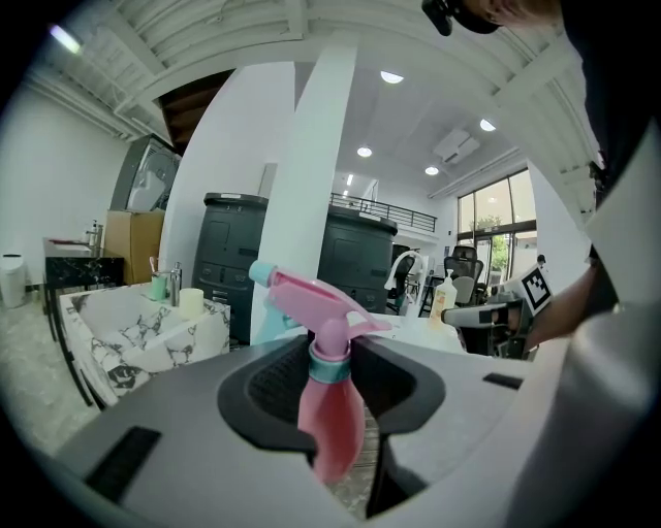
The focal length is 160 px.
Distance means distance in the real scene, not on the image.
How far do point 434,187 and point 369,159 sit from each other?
3087mm

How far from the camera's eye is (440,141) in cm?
368.7

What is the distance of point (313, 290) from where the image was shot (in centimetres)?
10.7

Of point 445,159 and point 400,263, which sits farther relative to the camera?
point 445,159

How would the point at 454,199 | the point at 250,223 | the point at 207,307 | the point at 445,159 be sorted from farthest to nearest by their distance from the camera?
the point at 454,199, the point at 445,159, the point at 250,223, the point at 207,307

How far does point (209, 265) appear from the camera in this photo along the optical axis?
79.7 cm

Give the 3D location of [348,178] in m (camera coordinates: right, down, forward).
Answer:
(0.702, -3.429, 5.855)

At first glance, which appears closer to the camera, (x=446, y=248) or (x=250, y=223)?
(x=250, y=223)

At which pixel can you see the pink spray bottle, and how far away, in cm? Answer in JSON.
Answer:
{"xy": [328, 393], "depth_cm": 10.1}

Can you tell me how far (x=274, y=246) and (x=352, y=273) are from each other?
0.48 meters

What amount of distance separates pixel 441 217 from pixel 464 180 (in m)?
1.79

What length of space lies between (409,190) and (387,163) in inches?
57.64

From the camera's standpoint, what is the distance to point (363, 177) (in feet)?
19.00

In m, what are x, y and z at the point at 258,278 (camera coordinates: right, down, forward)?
(-0.054, 0.012, 0.109)

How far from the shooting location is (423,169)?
17.163 ft

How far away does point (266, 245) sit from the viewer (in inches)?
20.36

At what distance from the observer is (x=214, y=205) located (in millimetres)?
789

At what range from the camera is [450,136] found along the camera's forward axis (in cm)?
326.4
